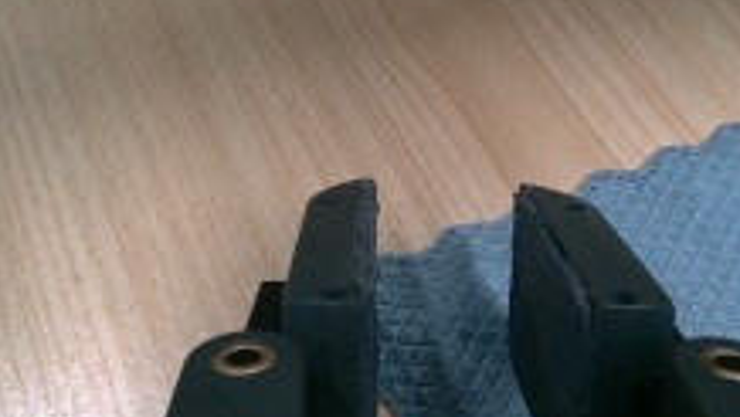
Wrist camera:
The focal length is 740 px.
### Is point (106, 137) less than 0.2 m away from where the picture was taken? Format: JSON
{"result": true}

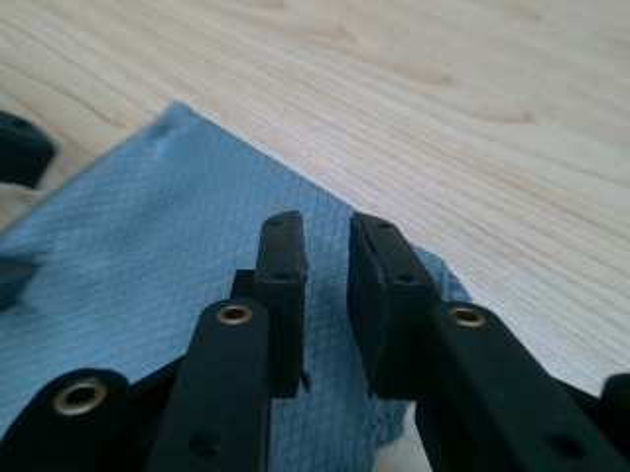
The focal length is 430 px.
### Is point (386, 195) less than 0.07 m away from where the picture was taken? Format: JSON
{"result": false}

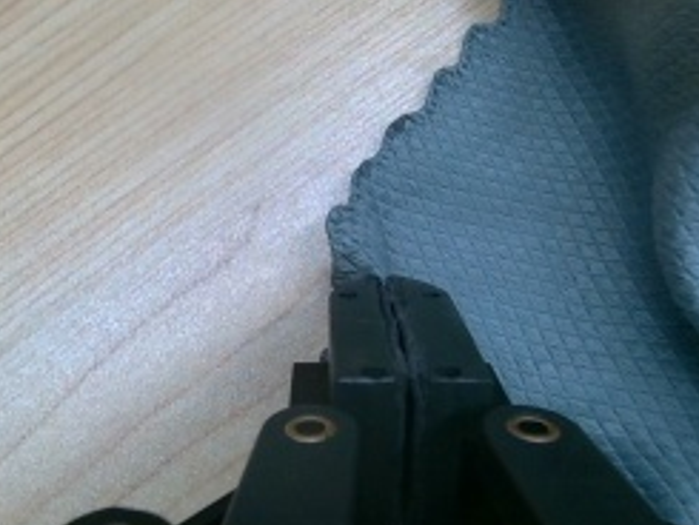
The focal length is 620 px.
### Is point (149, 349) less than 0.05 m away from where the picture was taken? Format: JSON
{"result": false}

